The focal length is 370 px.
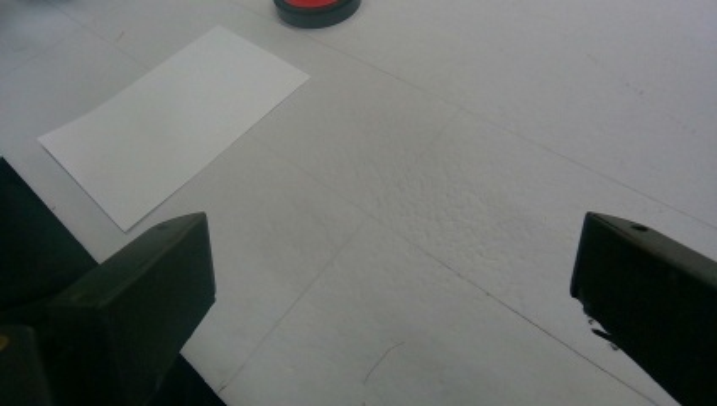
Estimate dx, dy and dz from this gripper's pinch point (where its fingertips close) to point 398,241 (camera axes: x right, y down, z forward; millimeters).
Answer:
(12, 13, 73)

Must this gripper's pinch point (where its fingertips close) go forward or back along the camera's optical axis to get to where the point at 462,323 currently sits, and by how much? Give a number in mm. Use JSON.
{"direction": "forward", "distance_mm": 51}

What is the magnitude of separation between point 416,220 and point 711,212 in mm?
143

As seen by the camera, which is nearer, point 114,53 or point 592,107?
point 592,107

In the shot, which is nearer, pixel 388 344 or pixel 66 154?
pixel 388 344

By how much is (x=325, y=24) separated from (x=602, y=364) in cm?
26.6

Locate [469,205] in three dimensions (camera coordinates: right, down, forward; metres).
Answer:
(0.058, 0.002, 0.192)

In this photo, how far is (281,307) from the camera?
6.87 inches

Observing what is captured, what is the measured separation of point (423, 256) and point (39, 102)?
11.42 inches

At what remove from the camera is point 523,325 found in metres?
0.160

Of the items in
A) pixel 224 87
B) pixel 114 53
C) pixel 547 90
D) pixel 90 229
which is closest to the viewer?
pixel 90 229

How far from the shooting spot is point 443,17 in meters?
0.270

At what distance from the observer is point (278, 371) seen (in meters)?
0.161

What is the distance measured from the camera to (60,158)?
0.233 meters

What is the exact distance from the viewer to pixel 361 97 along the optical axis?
0.237m

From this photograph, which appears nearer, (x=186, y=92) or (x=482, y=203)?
(x=482, y=203)

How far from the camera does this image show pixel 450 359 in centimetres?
15.7

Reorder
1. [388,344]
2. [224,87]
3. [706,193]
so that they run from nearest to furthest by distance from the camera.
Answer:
[388,344], [706,193], [224,87]

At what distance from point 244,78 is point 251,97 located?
0.020 meters

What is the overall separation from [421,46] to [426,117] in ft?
0.216

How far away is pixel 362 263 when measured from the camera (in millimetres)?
181

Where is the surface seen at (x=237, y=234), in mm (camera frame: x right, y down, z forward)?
(-64, 17, 196)

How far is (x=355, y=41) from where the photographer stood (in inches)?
10.43

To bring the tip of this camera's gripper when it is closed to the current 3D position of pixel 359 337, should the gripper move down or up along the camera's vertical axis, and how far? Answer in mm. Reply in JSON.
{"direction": "down", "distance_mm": 54}

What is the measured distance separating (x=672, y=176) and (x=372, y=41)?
198 millimetres

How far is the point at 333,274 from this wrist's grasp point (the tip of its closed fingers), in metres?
0.076

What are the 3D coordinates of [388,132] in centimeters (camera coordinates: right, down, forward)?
(1.8, -4.2, 22.0)
